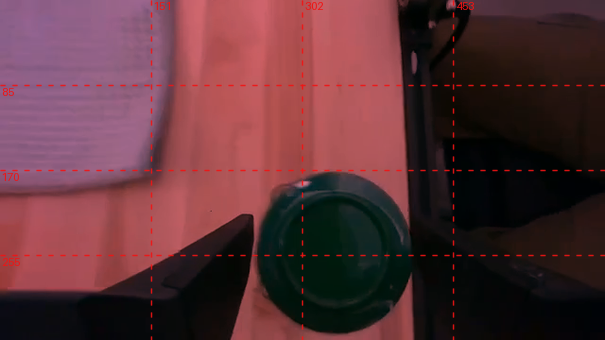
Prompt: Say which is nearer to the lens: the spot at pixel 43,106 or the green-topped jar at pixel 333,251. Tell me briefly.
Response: That would be the green-topped jar at pixel 333,251.

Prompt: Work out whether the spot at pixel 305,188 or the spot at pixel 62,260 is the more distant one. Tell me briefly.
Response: It's the spot at pixel 62,260.

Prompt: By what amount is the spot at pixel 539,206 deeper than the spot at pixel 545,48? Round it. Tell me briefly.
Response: 6 centimeters behind.

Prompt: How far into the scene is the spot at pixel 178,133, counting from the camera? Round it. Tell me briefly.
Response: Approximately 20 centimeters.

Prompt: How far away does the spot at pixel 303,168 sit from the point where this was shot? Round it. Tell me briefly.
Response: The camera is 20 centimeters from the spot at pixel 303,168.

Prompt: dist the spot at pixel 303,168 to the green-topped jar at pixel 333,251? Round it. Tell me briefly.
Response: Estimated: 12 centimeters.

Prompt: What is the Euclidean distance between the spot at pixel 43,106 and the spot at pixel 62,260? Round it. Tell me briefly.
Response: Roughly 9 centimeters.

